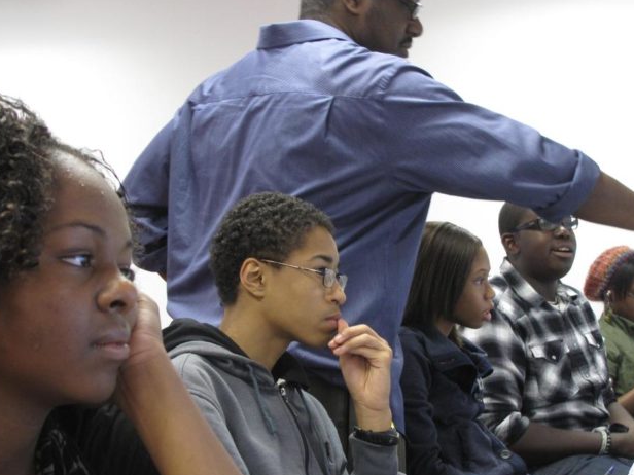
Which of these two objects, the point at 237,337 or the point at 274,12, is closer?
the point at 237,337

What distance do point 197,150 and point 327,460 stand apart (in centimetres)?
76

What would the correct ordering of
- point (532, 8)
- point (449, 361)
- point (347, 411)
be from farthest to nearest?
point (532, 8), point (449, 361), point (347, 411)

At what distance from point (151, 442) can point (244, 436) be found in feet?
1.93

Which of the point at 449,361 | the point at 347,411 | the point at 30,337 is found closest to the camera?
the point at 30,337

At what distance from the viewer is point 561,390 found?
129 inches

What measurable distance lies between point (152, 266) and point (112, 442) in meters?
1.38

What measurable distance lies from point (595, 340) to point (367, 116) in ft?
5.59

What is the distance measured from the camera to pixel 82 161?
3.55 feet

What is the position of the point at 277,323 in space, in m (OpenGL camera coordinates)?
(-0.07, -0.14, -1.94)

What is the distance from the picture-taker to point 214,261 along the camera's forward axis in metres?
2.04

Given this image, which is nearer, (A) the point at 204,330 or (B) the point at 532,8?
(A) the point at 204,330

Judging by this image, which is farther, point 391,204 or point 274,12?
point 274,12

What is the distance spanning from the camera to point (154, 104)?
558 cm

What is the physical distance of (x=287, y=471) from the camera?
1.71 metres

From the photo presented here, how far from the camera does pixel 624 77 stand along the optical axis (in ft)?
15.9

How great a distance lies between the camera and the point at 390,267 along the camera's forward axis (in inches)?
87.9

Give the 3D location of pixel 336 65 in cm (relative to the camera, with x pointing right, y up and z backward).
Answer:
(4, 32, -219)

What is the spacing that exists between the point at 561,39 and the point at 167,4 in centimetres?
185

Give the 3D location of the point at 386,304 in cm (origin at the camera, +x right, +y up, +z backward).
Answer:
(13, -13, -222)

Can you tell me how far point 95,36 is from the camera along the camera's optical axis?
569 cm

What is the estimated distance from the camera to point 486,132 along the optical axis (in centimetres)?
212

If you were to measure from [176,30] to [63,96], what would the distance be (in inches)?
26.7
